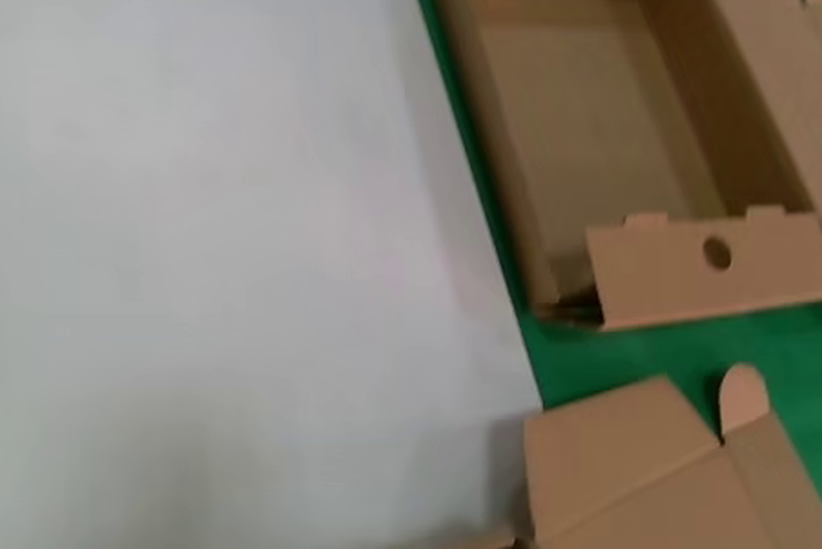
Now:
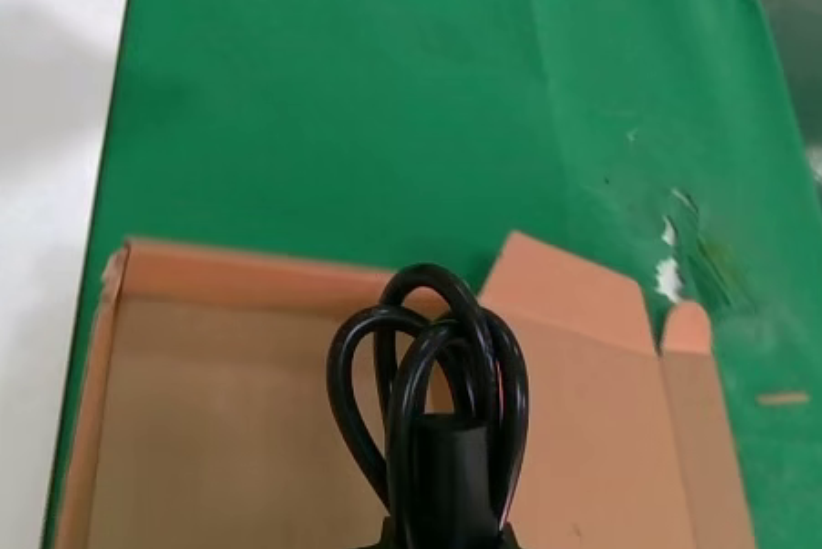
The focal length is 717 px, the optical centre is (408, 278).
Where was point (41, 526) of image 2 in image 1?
[453, 124]
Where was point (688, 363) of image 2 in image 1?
out of view
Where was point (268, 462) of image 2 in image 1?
[570, 86]
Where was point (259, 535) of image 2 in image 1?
[582, 131]
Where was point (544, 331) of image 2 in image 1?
out of view
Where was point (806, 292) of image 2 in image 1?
out of view
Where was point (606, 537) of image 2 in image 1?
[815, 110]
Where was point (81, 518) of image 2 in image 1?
[484, 109]
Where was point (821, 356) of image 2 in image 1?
out of view
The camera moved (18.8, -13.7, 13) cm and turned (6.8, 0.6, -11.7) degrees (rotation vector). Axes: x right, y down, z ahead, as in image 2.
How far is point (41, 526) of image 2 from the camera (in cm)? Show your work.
In image 1: (453, 124)
Lens distortion: small
With the camera's turn undone = (453, 124) rotated by (-6.8, -0.6, 11.7) degrees = (466, 222)
Disparity in x = 466 - 41 = 425 px
Pixels from centre = 466 - 408 = 58 px
Depth = (focal length * move right - pixels from centre * move ahead) / disparity = (717 * 18.8 - 58 * 13) / 425 = (13479.6 - 754) / 425 = 12725.6 / 425 = 29.9 cm
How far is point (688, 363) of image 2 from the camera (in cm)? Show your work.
In image 1: out of view, so can't triangulate
Estimated depth ≈ 49.3 cm
